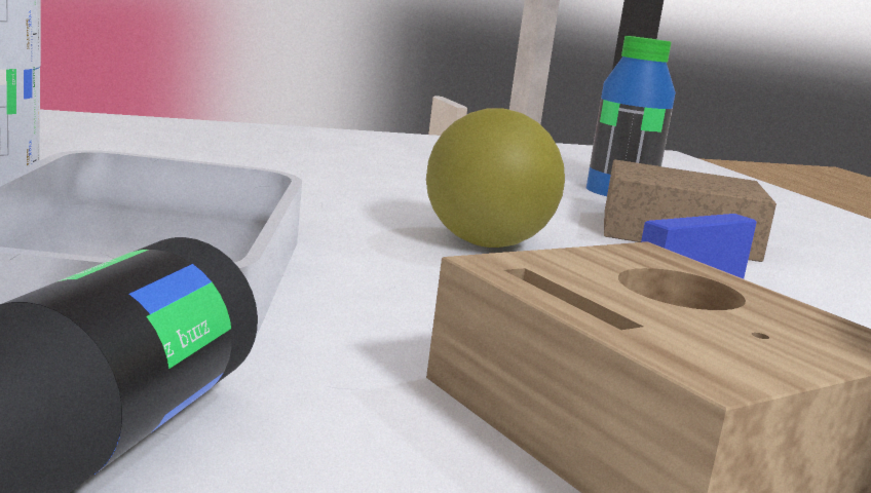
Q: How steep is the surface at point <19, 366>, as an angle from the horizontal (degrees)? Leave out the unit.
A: 37
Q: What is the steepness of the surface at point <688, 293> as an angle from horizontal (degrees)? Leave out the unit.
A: 90
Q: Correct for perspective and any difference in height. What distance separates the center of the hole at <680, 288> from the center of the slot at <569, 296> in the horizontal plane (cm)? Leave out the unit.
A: 4.2
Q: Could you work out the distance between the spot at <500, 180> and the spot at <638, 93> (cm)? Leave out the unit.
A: 21.1
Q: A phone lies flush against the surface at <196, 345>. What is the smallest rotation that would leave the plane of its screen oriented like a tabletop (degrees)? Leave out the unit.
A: 76
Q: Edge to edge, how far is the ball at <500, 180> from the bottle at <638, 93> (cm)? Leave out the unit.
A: 14.6
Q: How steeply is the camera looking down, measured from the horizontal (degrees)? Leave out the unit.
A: 16
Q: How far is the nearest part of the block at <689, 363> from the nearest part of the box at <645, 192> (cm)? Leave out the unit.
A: 16.3
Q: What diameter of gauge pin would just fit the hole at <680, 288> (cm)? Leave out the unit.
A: 3.8
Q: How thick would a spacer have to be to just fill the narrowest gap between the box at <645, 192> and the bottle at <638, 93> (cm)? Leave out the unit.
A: 4.9
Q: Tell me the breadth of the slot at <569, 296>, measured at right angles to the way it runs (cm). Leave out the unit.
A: 0.8
